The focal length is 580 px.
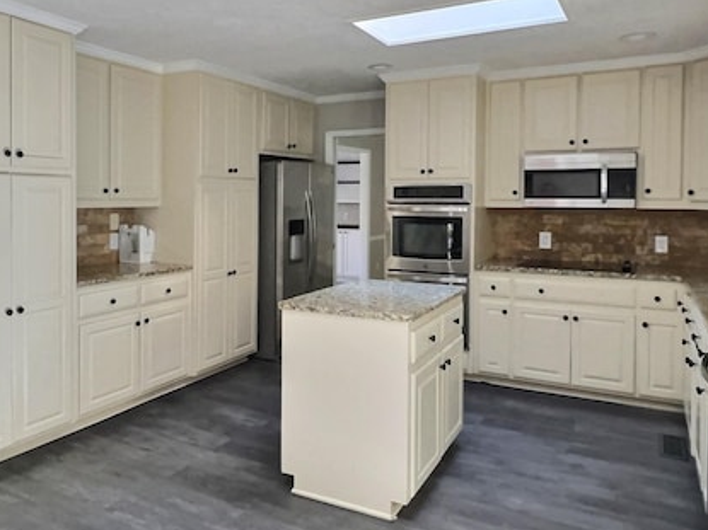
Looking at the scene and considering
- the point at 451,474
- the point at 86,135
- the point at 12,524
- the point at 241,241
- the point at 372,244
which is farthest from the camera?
the point at 372,244

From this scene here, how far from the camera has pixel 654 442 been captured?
3460 mm

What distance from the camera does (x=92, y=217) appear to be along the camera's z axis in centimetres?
400

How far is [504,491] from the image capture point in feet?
9.37

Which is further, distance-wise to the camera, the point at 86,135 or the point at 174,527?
the point at 86,135

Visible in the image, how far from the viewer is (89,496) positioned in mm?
2696

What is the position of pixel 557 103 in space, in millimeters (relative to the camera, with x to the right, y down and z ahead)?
(1461, -1178, 4199)

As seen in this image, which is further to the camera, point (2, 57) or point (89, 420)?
point (89, 420)

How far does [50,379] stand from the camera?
316cm

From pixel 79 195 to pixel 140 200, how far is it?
1.71ft

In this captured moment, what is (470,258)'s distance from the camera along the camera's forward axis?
14.0ft

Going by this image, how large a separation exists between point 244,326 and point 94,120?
199cm

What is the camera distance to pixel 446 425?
120 inches

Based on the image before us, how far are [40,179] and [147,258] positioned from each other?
127 cm

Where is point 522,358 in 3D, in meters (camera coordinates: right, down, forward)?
(1.18, 0.65, 4.24)

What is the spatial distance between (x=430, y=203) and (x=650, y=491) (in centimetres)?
225

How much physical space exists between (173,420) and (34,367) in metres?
0.90

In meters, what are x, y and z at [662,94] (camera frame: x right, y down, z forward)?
(2.07, -1.15, 3.94)

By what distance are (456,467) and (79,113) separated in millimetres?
3014

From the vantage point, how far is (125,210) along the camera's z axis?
169 inches

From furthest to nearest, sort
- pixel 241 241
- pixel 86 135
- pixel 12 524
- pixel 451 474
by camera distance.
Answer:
pixel 241 241 > pixel 86 135 > pixel 451 474 > pixel 12 524

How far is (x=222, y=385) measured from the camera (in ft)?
14.0
